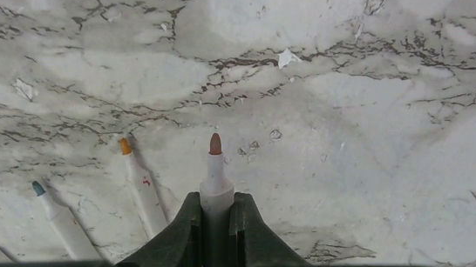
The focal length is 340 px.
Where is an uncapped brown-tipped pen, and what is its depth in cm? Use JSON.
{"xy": [214, 168], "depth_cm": 13.6}
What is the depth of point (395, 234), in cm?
20.0
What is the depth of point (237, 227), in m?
0.102
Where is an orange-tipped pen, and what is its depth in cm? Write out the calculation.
Location: (143, 186)
Edges: (131, 189), (152, 181)
Apparent size = √((152 − 131)² + (189 − 181)²) = 22 px
Physical size ≈ 1.2 cm
Depth = focal length × physical size ÷ apparent size = 340 × 1.2 ÷ 22 = 18.5 cm
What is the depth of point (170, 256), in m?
0.081
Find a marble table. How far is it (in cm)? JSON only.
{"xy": [349, 78], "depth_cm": 16.1}
